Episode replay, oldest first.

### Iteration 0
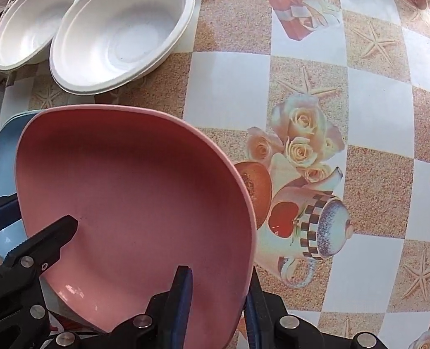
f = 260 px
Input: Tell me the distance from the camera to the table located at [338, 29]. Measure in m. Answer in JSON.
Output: {"value_m": 0.164}
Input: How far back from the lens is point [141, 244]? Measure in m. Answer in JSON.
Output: {"value_m": 0.129}

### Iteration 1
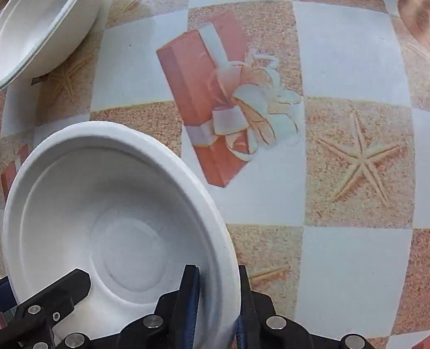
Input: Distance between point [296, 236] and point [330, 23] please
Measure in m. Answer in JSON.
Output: {"value_m": 0.107}
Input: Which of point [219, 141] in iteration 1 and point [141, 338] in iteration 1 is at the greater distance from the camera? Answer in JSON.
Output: {"value": "point [219, 141] in iteration 1"}
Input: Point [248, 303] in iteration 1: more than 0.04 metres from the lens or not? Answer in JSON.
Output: {"value": true}
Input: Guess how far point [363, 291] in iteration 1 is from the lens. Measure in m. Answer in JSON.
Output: {"value_m": 0.093}
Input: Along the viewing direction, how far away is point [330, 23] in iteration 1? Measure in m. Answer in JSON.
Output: {"value_m": 0.104}
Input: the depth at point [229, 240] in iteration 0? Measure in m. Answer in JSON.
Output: {"value_m": 0.109}
